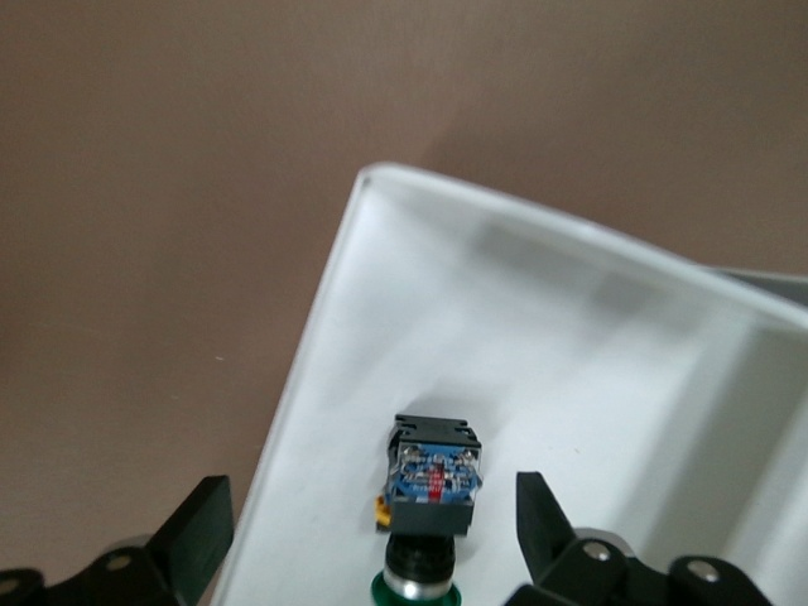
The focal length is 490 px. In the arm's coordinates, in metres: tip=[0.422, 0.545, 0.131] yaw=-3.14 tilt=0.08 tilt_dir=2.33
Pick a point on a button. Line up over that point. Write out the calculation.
Button: at (431, 500)
Spot straight below the gripper: (373, 381)
Error right in the picture ≈ 0.025 m
Error up in the picture ≈ -0.038 m
Picture right, in the arm's axes = (cos(yaw), sin(yaw)) = (cos(-3.14), sin(-3.14)) = (-1.000, -0.002)
Picture up, in the arm's axes = (-sin(yaw), cos(yaw)) = (0.002, -1.000)
Move = error right · picture right + error up · picture up = 0.025 · (-1.000, -0.002) + (-0.038) · (0.002, -1.000) = (-0.025, 0.038) m
Target = tip + move = (0.422, 0.545) + (-0.025, 0.038) = (0.397, 0.583) m
Length of the move = √((-0.025)² + 0.038²) = 0.045 m
Lined up already (within 0.02 m)? 0.045 ≥ 0.02, so no
